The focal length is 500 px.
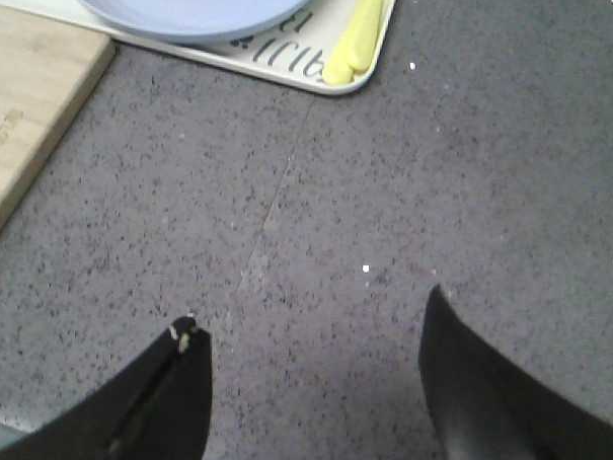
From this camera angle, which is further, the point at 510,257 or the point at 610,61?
the point at 610,61

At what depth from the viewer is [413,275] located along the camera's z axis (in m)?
0.32

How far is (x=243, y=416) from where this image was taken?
0.28 meters

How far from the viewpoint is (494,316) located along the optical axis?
0.31 meters

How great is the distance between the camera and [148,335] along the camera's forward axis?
0.30 m

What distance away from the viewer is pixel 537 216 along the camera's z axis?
1.124 ft

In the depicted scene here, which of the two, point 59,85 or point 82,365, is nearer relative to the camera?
point 82,365

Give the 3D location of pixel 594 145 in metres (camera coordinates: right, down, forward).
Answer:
(0.212, -0.062, 0.370)

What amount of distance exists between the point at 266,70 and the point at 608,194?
0.847 ft

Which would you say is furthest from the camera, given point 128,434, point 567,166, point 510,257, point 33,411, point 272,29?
point 272,29

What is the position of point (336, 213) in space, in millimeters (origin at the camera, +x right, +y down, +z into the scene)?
(20, -11, 336)

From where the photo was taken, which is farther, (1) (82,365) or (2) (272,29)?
(2) (272,29)

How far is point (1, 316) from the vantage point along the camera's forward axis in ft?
0.98

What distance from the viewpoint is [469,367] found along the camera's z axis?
87 millimetres

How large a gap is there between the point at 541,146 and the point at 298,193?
0.601ft

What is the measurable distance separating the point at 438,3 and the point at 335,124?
0.518 ft

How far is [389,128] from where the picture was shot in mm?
368

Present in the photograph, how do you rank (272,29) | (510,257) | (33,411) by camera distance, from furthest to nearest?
(272,29) > (510,257) > (33,411)

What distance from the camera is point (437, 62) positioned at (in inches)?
15.62

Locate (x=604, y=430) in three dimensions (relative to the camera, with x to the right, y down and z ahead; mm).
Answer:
(40, 27, 69)

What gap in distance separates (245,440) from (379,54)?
0.30 meters

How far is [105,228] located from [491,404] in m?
0.29

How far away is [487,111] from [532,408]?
34.1 centimetres
